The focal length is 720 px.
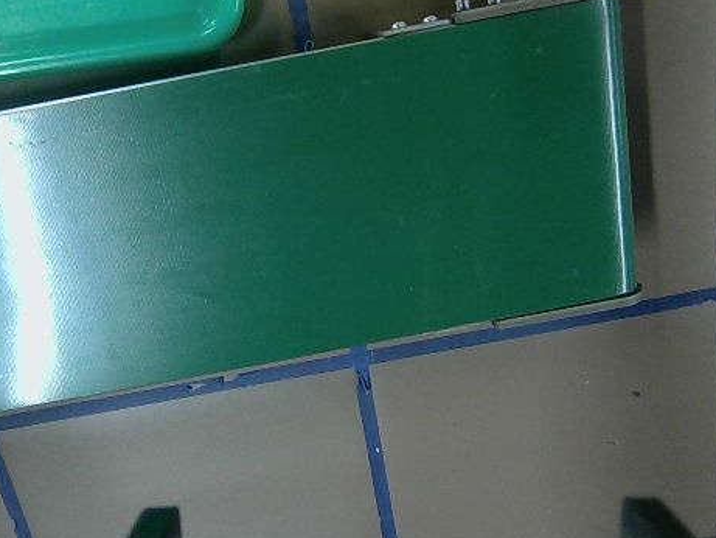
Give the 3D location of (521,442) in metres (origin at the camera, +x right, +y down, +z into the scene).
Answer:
(0.109, 0.116, 0.488)

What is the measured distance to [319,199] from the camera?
1.158 feet

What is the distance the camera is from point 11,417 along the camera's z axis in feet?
1.489

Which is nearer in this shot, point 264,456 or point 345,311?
point 345,311

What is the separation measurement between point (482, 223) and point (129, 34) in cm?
20.7

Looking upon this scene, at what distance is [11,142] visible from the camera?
0.336m

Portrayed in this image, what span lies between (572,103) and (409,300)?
0.409 feet

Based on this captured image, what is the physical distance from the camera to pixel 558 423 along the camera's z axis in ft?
1.593

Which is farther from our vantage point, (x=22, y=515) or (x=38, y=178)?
(x=22, y=515)

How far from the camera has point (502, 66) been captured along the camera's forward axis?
33.9 cm

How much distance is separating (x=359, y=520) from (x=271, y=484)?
6.7 centimetres

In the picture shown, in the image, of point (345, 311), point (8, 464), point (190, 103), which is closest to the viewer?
point (190, 103)

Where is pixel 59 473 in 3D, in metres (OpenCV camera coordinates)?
(-0.195, 0.134, 0.469)

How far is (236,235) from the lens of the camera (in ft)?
1.168

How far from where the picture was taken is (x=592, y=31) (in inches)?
13.24

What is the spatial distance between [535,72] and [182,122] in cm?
16.8

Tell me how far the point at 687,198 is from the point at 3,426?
0.448 metres

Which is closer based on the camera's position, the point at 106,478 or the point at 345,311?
the point at 345,311

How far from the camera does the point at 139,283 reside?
1.182 ft

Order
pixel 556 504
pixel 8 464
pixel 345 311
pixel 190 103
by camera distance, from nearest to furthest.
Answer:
pixel 190 103 → pixel 345 311 → pixel 8 464 → pixel 556 504

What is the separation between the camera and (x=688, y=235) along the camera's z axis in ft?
1.470

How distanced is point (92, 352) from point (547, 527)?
0.336 m

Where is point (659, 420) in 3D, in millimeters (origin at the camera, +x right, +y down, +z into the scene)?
(202, 102, 490)
